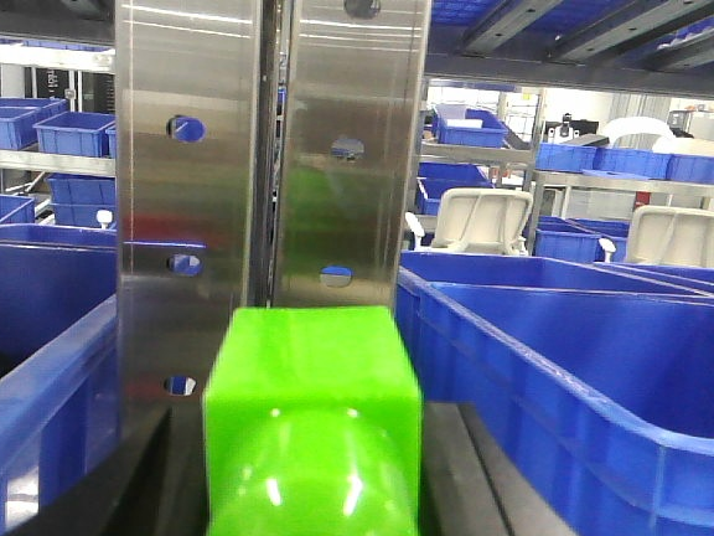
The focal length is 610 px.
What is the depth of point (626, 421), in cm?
24.1
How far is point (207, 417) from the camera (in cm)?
8.9
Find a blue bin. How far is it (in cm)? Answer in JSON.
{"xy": [594, 396], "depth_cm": 26.7}
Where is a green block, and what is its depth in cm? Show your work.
Pixel: (312, 400)
Endpoints: (207, 451), (419, 451)
Size in the image = 419 - 207 = 212 px
Actual size ≈ 3.1 cm
Distance = focal length · actual size / size in the image = 610 · 3.1 / 212 = 8.9 cm
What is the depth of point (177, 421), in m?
0.111
